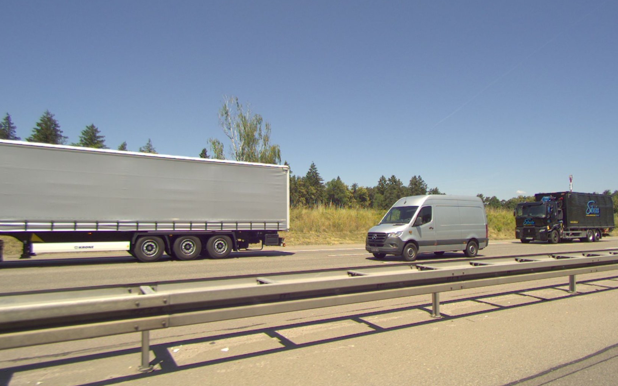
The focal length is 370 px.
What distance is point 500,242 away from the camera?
56.5 feet

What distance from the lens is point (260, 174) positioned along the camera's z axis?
16.5 m

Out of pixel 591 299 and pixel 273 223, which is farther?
pixel 273 223

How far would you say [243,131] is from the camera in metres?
48.7

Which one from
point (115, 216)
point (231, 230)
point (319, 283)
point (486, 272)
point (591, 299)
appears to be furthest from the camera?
point (231, 230)

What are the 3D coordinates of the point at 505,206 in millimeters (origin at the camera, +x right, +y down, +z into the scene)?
(9361, 640, 17768)

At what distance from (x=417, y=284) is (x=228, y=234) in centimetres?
1183

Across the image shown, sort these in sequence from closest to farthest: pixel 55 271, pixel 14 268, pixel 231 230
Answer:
pixel 55 271 → pixel 14 268 → pixel 231 230

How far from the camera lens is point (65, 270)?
10.4m

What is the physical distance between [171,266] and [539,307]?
32.0 feet

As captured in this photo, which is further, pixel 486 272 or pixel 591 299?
pixel 591 299

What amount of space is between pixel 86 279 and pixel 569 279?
1082 cm

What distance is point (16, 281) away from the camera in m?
8.52

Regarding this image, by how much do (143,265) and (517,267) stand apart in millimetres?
10540

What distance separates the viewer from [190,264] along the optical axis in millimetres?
11966

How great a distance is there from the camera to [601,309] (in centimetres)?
577

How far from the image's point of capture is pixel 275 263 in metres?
12.3

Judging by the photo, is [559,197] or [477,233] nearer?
[477,233]

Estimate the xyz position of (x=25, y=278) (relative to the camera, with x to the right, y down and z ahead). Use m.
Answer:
(-6.92, 2.01, 8.99)

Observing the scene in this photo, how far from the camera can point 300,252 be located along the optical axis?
656 inches

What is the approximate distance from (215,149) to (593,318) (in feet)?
151

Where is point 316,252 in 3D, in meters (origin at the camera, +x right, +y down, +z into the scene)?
(0.34, 2.63, 17.06)

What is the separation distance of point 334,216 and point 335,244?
792 centimetres
